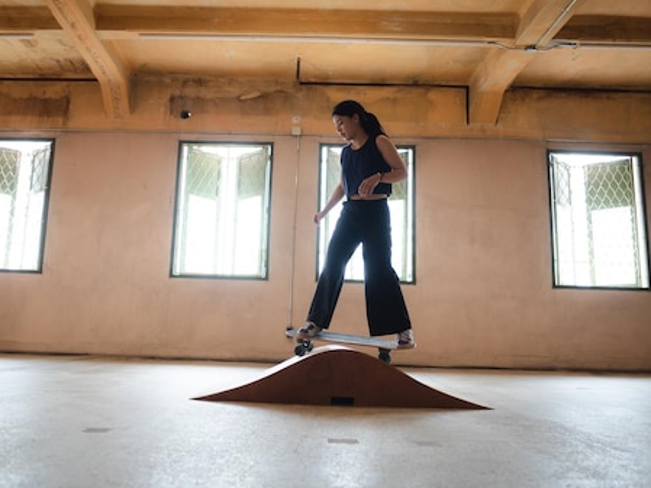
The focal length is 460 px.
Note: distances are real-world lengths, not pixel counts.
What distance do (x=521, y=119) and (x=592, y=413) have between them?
17.0 feet

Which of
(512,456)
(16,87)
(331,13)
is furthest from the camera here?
(16,87)

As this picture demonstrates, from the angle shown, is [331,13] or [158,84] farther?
[158,84]

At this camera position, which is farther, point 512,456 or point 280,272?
point 280,272

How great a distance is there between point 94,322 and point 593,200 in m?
6.98

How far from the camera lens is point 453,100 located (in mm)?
6614

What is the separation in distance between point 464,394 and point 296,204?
3742mm

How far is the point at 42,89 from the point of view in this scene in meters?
6.42

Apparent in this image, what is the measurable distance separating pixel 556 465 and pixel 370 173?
201 cm

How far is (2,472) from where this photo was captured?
0.99 meters

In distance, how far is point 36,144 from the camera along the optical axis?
21.1 ft

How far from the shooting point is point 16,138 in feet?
20.7

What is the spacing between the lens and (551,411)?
7.59 ft

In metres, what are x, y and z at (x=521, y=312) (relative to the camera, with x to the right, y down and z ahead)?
(2.53, 0.89, 6.06)

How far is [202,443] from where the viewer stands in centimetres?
134

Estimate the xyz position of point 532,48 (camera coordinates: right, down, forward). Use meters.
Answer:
(2.39, -2.27, 5.55)

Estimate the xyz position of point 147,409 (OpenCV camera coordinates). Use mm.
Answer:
(-790, 731, 1945)

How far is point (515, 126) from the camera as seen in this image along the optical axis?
6576mm

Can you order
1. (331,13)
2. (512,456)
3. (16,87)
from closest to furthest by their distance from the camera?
1. (512,456)
2. (331,13)
3. (16,87)

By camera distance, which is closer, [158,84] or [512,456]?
[512,456]

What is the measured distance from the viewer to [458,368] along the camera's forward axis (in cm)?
581

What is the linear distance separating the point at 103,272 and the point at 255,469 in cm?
561

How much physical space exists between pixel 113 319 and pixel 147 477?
17.7ft
